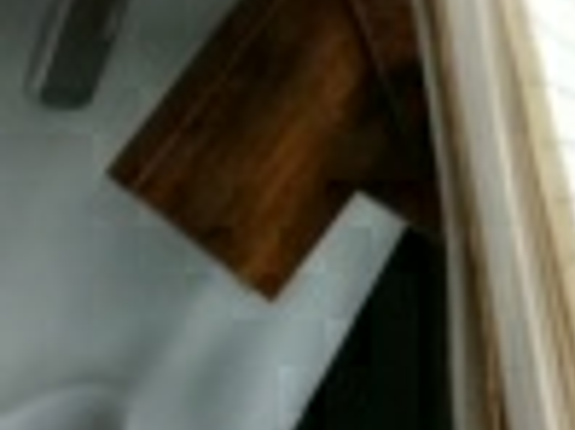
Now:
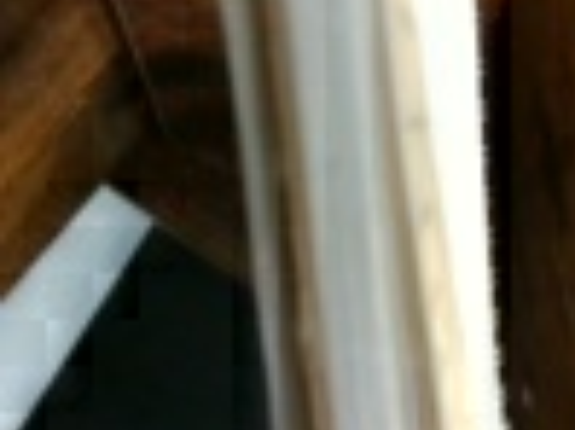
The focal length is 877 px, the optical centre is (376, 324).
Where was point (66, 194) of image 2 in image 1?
[328, 197]
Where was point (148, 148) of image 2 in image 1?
[392, 157]
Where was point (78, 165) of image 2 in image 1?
[337, 171]
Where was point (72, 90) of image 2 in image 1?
[331, 103]
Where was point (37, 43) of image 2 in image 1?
[304, 63]
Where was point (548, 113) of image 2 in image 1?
out of view
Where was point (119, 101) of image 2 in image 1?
[367, 114]
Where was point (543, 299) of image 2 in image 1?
out of view
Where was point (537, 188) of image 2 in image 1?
out of view
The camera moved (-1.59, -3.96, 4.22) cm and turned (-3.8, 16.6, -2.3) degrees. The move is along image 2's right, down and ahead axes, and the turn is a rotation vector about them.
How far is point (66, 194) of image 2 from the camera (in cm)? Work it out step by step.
Same point in image 1: (328, 197)
Lens distortion: small
With the camera's turn undone = (328, 197) rotated by (3.8, -16.6, 2.3) degrees = (66, 120)
Disparity in y = 120 - 194 = -74 px
Pixels from centre = 120 - 324 = -204 px
Depth = (focal length · move down - pixels from centre · move ahead) / disparity = (877 · (-3.96) - (-204) · 4.22) / (-74) = (-3472.92 - (-860.88)) / (-74) = -2612.04 / (-74) = 35.3 cm
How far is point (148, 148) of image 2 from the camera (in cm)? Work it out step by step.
Same point in image 1: (392, 157)
Lens distortion: small
With the camera's turn undone = (392, 157) rotated by (3.8, -16.6, 2.3) degrees = (139, 84)
Disparity in y = 84 - 148 = -64 px
Pixels from centre = 84 - 324 = -240 px
Depth = (focal length · move down - pixels from centre · move ahead) / disparity = (877 · (-3.96) - (-240) · 4.22) / (-64) = (-3472.92 - (-1012.8)) / (-64) = -2460.12 / (-64) = 38.4 cm
